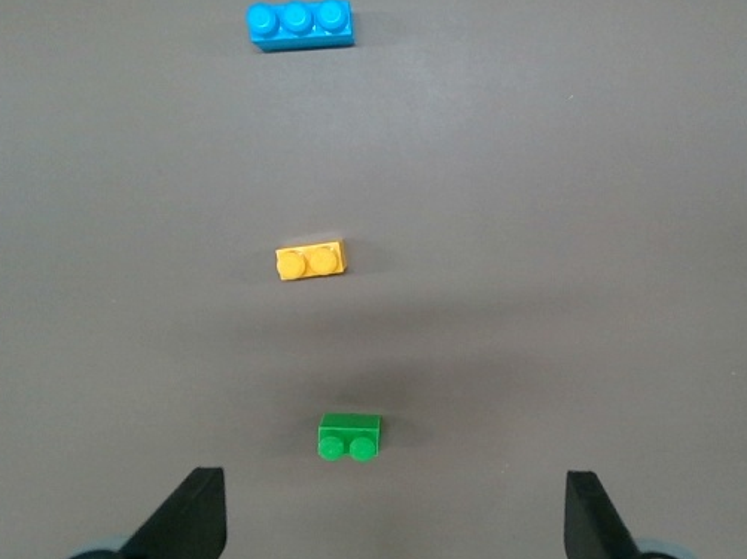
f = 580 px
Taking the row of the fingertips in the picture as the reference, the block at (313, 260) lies above it.
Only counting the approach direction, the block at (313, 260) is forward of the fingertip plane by 40.0 cm.
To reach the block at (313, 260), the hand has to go left.
